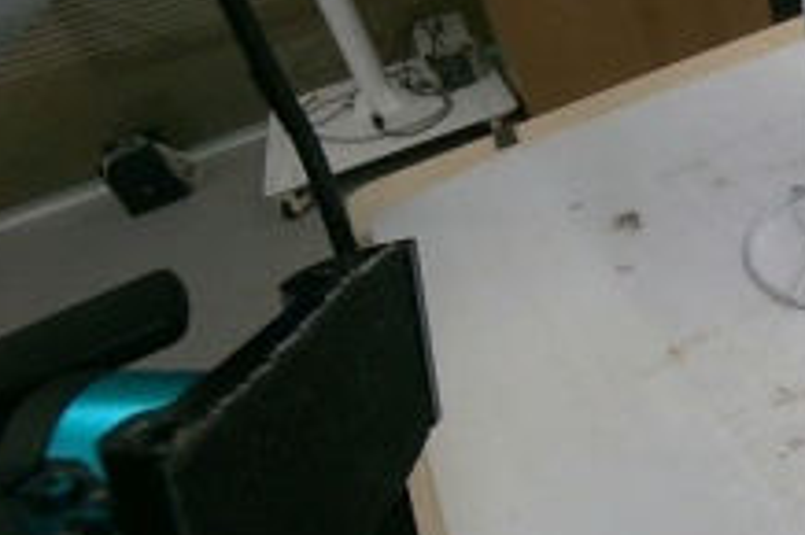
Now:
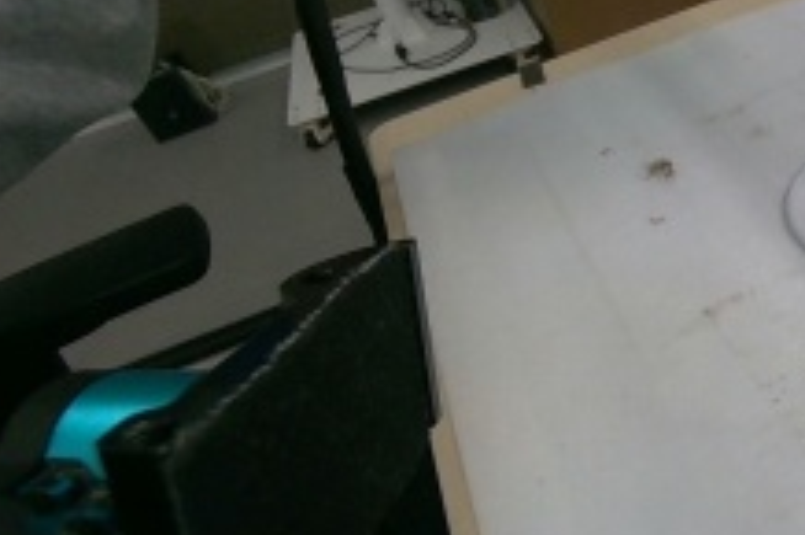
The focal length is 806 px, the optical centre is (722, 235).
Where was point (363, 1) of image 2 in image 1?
[341, 73]
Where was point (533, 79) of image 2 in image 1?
[506, 141]
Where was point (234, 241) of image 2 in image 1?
[213, 305]
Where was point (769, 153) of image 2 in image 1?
[731, 202]
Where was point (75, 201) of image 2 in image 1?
[45, 277]
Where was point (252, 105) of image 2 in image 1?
[227, 177]
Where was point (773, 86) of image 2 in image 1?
[734, 140]
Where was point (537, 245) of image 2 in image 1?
[510, 295]
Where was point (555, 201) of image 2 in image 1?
[528, 253]
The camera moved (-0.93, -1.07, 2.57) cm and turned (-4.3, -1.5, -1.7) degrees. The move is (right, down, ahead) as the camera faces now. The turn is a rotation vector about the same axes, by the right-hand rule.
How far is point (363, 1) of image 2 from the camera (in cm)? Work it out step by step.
In image 1: (341, 73)
Lens distortion: small
With the camera's turn undone = (341, 73) rotated by (4.3, 1.5, 1.7) degrees = (366, 0)
Shift in x = 366 - 363 = 3 px, too small to triangulate
Depth by eye ≈ 252.9 cm
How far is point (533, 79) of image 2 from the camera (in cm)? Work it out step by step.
In image 1: (506, 141)
Lens distortion: small
With the camera's turn undone = (506, 141) rotated by (4.3, 1.5, 1.7) degrees = (530, 74)
Shift in y = 74 - 79 = -5 px, too small to triangulate
Depth by eye ≈ 68.6 cm
